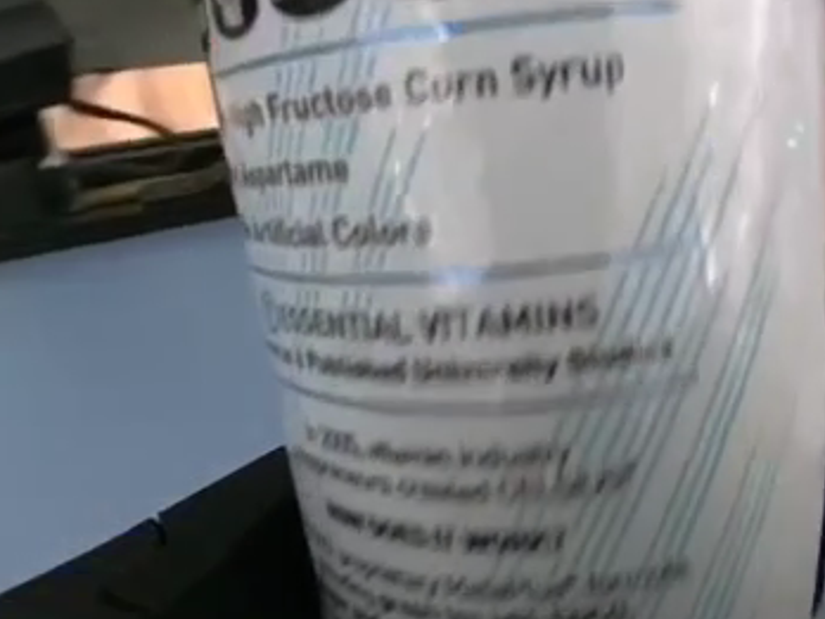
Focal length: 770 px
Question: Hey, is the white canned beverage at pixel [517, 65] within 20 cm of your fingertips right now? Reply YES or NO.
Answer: YES

